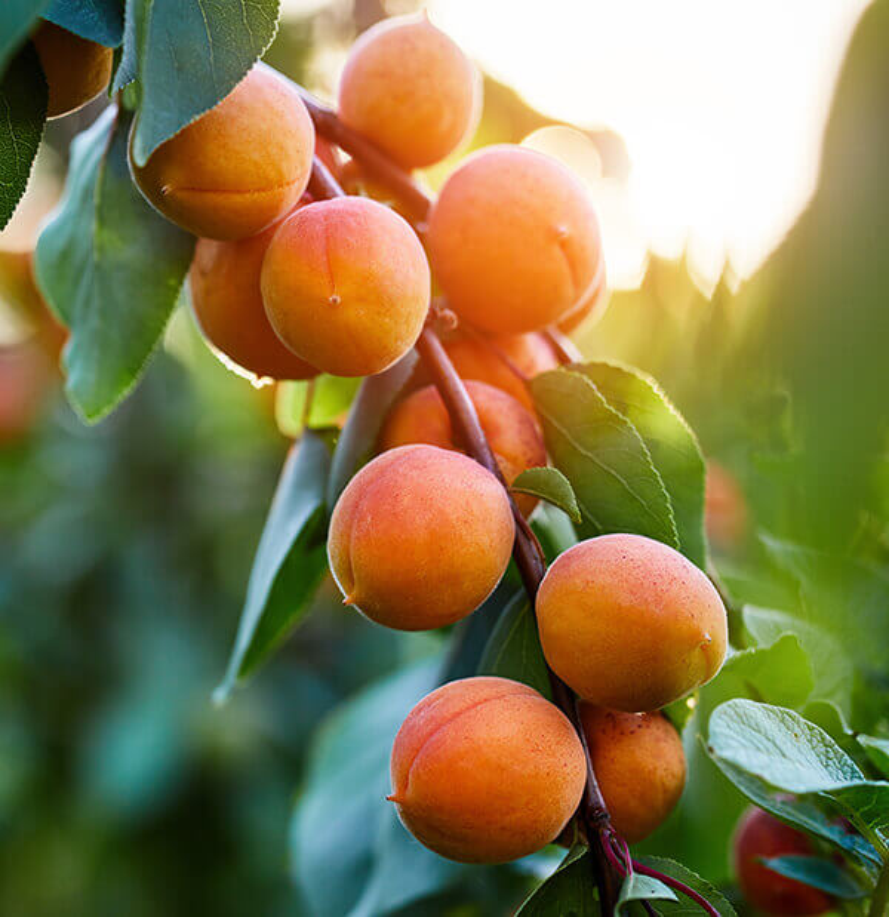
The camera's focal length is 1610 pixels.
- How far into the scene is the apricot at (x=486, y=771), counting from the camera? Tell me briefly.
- The z-distance from the camera to the apricot at (x=486, y=771) is 34.7 cm.
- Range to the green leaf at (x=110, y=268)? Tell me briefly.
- From the viewpoint of this photo, the green leaf at (x=110, y=268) is 43.4 cm away.
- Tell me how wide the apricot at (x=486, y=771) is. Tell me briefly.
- A grasp on the apricot at (x=486, y=771) requires a jaw opening of about 4.2 cm.
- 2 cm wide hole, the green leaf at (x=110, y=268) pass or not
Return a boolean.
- false
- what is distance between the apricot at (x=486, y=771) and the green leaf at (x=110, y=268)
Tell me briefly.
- The distance of the apricot at (x=486, y=771) from the green leaf at (x=110, y=268) is about 17.7 cm.
